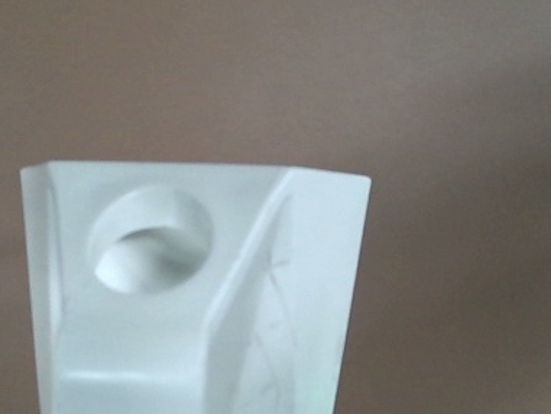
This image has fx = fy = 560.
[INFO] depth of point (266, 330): 10.4 cm
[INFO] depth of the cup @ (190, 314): 8.7 cm
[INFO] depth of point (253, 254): 9.6 cm
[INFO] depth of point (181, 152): 52.2 cm
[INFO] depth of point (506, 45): 63.0 cm
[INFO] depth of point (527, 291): 63.4 cm
